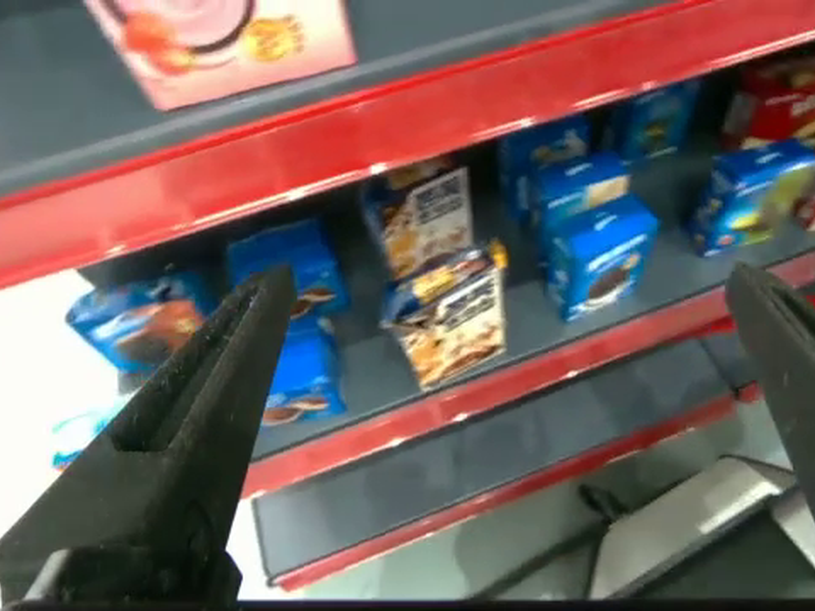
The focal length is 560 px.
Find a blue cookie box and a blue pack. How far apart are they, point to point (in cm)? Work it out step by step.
Blue cookie box: at (649, 117), depth ≈ 67.6 cm
Blue pack: at (600, 243), depth ≈ 54.6 cm
Offset across the image ≈ 19.4 cm
Depth offset = 67.6 - 54.6 = 13.0 cm
Straight-line distance = √(offset across the image² + depth offset²) = √(19.4² + 13.0²) = 23.4 cm
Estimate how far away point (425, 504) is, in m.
0.94
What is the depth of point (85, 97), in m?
0.26
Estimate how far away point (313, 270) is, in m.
0.59
